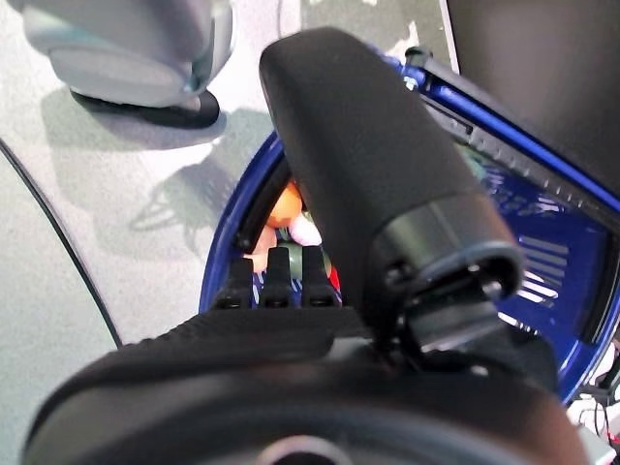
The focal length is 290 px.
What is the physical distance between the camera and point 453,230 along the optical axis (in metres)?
0.05

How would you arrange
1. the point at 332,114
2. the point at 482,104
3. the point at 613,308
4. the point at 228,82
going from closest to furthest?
the point at 332,114, the point at 482,104, the point at 613,308, the point at 228,82

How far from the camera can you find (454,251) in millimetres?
50

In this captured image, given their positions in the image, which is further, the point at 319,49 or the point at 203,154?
the point at 203,154

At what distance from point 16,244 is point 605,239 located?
2.610 feet

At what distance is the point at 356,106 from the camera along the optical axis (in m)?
0.07

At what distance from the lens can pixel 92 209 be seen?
1.542 ft

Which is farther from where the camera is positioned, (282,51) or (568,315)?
(568,315)

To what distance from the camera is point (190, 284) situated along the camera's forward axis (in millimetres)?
542

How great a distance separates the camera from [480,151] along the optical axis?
0.24 m

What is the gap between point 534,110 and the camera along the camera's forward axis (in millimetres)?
461

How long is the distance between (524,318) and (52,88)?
73.3 centimetres

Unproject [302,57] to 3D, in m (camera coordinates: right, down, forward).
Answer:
(-0.001, -0.047, 0.080)

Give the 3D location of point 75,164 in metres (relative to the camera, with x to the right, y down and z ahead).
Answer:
(-0.354, -0.098, 0.449)

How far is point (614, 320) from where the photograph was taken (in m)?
0.34

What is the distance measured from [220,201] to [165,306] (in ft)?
0.72

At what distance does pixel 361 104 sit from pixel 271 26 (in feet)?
1.60

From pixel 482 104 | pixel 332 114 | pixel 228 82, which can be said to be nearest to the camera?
pixel 332 114

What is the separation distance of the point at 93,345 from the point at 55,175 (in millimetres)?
295

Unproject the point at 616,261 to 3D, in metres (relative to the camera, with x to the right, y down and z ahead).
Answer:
(0.353, 0.038, 0.330)

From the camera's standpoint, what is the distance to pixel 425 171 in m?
0.06

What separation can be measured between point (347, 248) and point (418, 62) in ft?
0.64

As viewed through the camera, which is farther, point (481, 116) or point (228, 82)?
point (228, 82)
